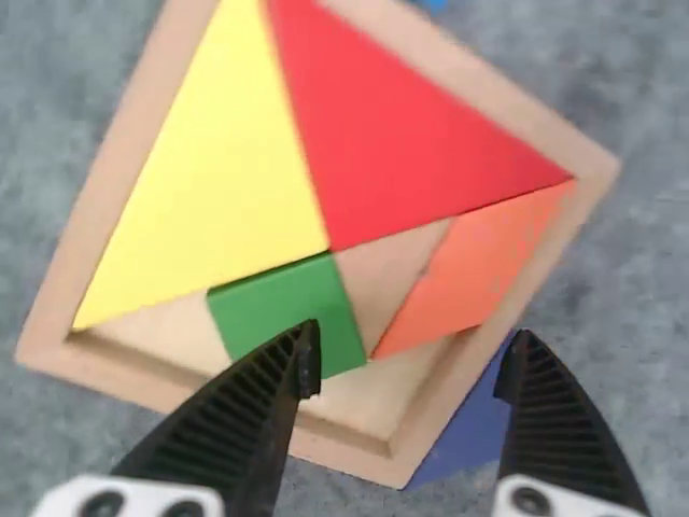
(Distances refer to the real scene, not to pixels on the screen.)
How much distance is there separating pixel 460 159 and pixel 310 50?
0.159 feet

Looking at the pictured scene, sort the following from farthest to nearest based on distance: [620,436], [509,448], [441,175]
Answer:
[620,436] → [441,175] → [509,448]

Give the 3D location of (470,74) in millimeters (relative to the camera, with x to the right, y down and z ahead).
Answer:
(30, -48, 126)

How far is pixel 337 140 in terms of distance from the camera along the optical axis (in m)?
0.125

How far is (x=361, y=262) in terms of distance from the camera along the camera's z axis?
13.9 centimetres

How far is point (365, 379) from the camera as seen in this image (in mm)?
154

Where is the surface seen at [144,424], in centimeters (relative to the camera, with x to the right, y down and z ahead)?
(-6.2, 4.9, 14.5)

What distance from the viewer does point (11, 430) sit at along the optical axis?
138mm

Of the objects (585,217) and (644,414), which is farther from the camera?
(644,414)

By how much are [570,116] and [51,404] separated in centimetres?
16.7

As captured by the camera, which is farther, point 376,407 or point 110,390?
point 376,407

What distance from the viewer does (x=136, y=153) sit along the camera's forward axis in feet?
0.385

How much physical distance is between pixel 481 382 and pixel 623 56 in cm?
10.5

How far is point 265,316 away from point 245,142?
48 mm

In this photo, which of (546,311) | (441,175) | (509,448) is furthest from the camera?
(546,311)

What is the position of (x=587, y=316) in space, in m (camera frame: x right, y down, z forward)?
(0.076, 0.019, 0.160)

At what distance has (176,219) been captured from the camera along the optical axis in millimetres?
125

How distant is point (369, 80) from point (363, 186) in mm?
27

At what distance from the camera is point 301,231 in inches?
5.19

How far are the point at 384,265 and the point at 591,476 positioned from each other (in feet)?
0.252

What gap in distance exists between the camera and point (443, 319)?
0.486 feet

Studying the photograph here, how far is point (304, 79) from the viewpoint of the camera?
119 millimetres

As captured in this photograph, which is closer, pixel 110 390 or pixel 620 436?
pixel 110 390
